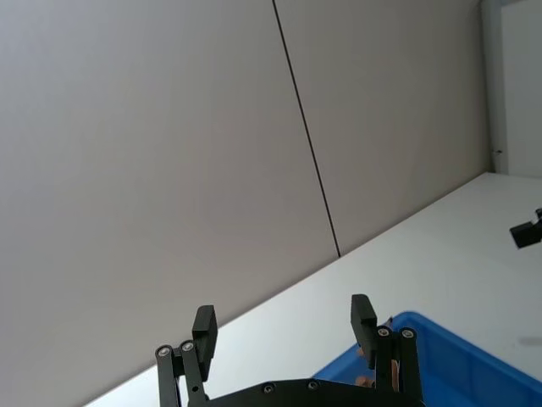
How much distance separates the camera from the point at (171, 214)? About 17.9 in
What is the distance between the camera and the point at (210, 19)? About 17.5 in
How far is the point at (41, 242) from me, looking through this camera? About 15.3 in
